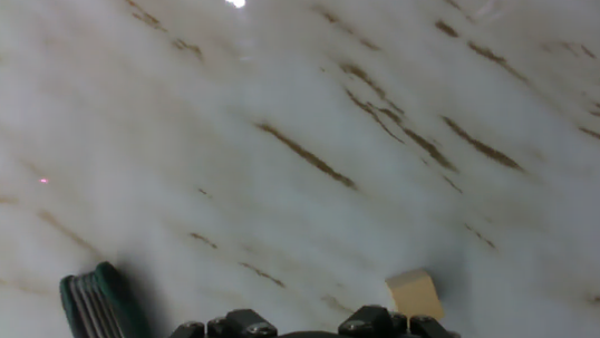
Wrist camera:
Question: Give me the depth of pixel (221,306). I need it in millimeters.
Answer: 382 mm from the camera.

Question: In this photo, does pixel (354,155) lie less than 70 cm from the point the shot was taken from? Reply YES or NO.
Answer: YES

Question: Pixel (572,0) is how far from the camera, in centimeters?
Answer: The depth is 37 cm.

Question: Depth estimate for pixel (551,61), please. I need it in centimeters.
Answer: Around 38 cm.

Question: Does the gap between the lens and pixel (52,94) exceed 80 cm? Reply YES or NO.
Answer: NO

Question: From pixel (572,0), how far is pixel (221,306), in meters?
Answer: I get 0.35 m.

